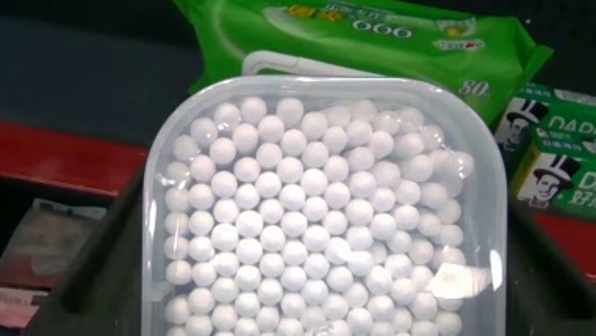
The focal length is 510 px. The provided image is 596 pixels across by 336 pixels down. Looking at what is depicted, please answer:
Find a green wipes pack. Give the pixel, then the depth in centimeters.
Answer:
(363, 33), 29.3 centimeters

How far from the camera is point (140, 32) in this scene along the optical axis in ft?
1.550

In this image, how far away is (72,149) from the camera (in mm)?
349

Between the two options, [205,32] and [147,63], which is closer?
[205,32]

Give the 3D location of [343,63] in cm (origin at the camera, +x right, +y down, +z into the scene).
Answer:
(2.4, -5.7, 28.9)

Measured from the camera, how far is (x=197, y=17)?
0.296m

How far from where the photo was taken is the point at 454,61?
28.6cm

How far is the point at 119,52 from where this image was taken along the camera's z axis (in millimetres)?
437

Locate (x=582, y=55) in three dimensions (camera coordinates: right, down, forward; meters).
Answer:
(0.312, -0.124, 0.594)

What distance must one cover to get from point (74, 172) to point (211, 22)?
0.495 ft

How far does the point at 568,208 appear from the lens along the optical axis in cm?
36.2

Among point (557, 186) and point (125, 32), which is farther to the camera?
point (125, 32)

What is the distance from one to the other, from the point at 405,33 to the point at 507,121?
13.6 centimetres

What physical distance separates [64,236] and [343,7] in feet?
2.002

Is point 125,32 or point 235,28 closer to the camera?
point 235,28

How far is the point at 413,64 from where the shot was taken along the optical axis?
0.287 m

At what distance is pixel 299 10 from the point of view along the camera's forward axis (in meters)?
0.304

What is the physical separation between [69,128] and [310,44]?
183mm
